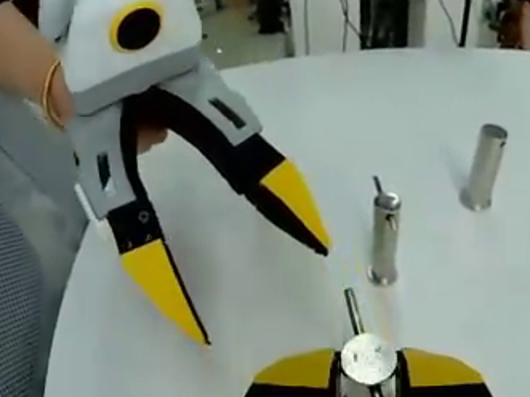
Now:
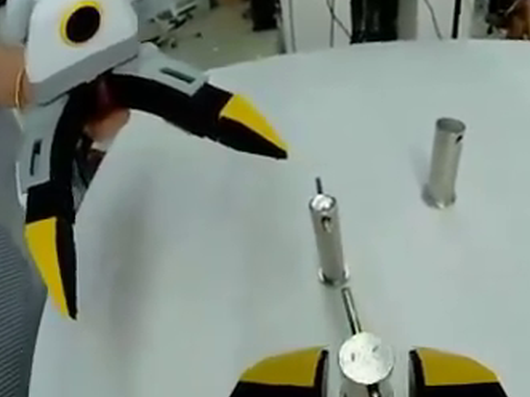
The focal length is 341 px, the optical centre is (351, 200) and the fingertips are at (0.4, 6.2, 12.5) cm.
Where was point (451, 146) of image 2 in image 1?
[494, 152]
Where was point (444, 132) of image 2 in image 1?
[489, 137]
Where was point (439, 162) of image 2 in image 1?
[481, 167]
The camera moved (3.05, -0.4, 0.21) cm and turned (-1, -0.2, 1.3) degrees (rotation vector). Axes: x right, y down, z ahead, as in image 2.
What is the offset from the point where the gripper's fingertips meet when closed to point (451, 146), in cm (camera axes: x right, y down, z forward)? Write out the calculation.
Match in image 1: (494, 152)
Lens distortion: too large to triangulate
Estimated depth: about 20.9 cm
Right of the camera: about 6.4 cm
Down from the camera: about -3.5 cm
Offset = (right, down, depth) - fingertips = (6.4, -3.5, 20.9) - (0.4, 6.2, 12.5) = (6.0, -9.7, 8.4) cm
If I closed now, would that point be between the fingertips? no
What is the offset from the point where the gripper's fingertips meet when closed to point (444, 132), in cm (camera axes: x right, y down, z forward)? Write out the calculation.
Match in image 1: (489, 137)
Lens distortion: too large to triangulate
Estimated depth: about 20.5 cm
Right of the camera: about 5.8 cm
Down from the camera: about -4.3 cm
Offset = (right, down, depth) - fingertips = (5.8, -4.3, 20.5) - (0.4, 6.2, 12.5) = (5.4, -10.5, 8.0) cm
If I closed now, would that point be between the fingertips? no
